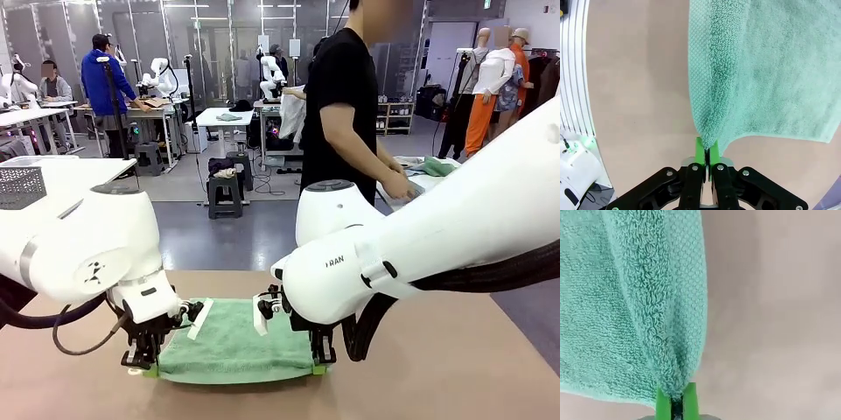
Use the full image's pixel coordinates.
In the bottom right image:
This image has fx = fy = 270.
How far from the camera would you say the towel near column 573, row 262 is?
(A) 16.3 centimeters (B) 9.3 centimeters (C) 5.3 centimeters
Answer: A
please estimate depth for the surface at column 568, row 320
(A) 17.3 centimeters (B) 11.8 centimeters
Answer: A
Out of the surface at column 692, row 363 and the surface at column 630, row 365, which is closer in?
(A) the surface at column 692, row 363 (B) the surface at column 630, row 365
Answer: A
Next, the distance between the towel near column 573, row 262 and the surface at column 574, row 311.
(A) 4.8 centimeters (B) 3.3 centimeters
Answer: B
Note to self: check how much farther the surface at column 825, row 391 is from the camera than the surface at column 775, row 295.
(A) 2.3 centimeters (B) 4.0 centimeters (C) 6.8 centimeters
Answer: B
